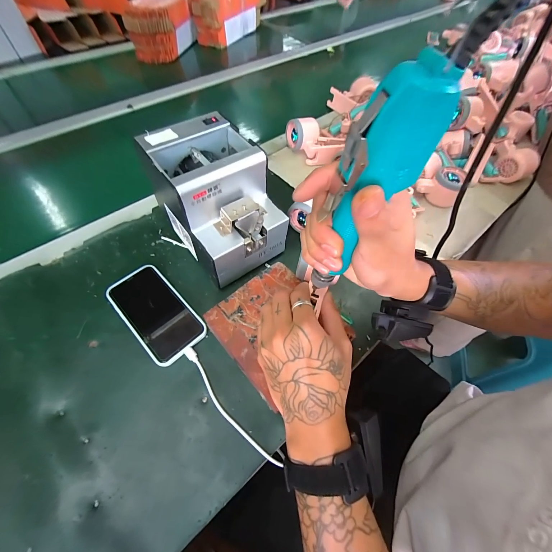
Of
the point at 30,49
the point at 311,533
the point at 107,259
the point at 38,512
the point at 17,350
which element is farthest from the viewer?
the point at 30,49

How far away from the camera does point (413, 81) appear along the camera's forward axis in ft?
0.418

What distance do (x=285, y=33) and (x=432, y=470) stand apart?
134.0cm

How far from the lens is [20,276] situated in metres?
0.367

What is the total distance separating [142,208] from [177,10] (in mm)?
707

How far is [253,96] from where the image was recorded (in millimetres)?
1146

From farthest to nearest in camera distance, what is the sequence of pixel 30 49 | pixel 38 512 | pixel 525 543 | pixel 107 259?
pixel 30 49
pixel 107 259
pixel 38 512
pixel 525 543

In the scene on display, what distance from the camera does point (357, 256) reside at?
212mm

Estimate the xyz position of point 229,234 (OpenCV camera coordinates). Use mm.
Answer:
(-60, -54, 343)

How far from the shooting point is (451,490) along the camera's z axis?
0.243m

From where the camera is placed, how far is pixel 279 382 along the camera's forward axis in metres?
0.248

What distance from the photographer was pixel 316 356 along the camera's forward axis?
0.238m

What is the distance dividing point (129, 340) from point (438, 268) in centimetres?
36.8

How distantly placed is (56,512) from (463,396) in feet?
1.720

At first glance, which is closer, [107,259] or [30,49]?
[107,259]

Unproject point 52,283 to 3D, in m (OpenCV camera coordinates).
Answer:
(-0.314, 0.011, 0.372)

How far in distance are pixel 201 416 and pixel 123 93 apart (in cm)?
112.5

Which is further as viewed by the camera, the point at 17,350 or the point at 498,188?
the point at 498,188

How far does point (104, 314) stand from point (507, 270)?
493 millimetres

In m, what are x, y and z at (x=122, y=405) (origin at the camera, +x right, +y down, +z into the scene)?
(-0.177, 0.149, 0.306)

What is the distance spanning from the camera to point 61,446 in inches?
11.04

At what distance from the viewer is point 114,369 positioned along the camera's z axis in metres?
0.324

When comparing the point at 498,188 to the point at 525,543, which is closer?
the point at 525,543
